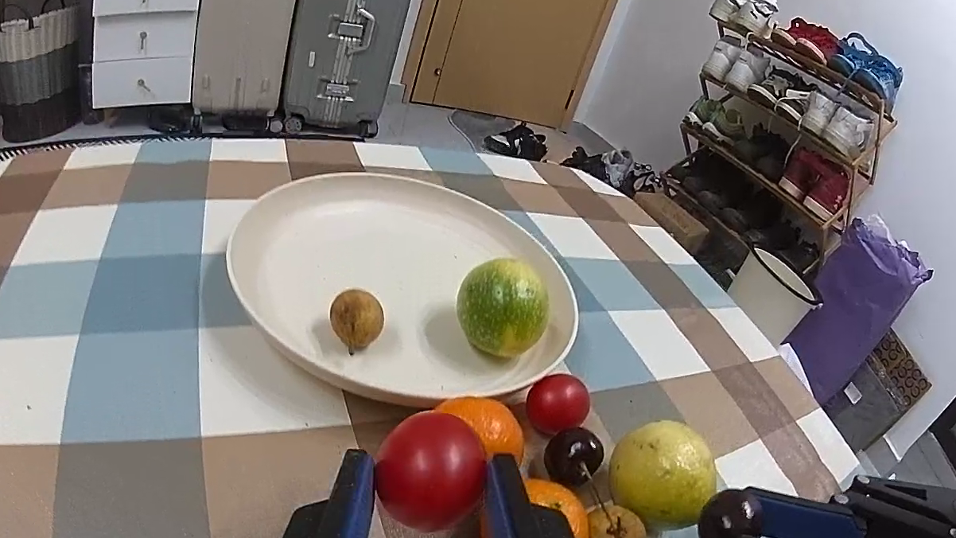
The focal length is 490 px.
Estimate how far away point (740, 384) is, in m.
0.32
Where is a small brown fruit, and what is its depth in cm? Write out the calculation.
Position in the image: (357, 318)
Edge pixels: (338, 293), (374, 341)
Size in pixels = sqrt((374 - 338)^2 + (341 - 293)^2) = 60 px
Physical size ≈ 2.8 cm
Distance from the camera = focal length * physical size / size in pixels = 490 * 2.8 / 60 = 22.9 cm
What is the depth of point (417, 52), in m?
1.99
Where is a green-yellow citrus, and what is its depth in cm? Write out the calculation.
Position in the image: (503, 306)
Edge pixels: (472, 268), (532, 347)
Size in pixels = sqrt((532 - 472)^2 + (347 - 268)^2) = 99 px
Physical size ≈ 4.9 cm
Distance from the camera = focal length * physical size / size in pixels = 490 * 4.9 / 99 = 24.3 cm
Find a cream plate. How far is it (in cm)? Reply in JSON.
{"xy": [300, 223], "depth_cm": 30.0}
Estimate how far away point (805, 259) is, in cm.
117.9
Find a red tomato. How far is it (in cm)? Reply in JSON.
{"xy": [429, 481], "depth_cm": 11.7}
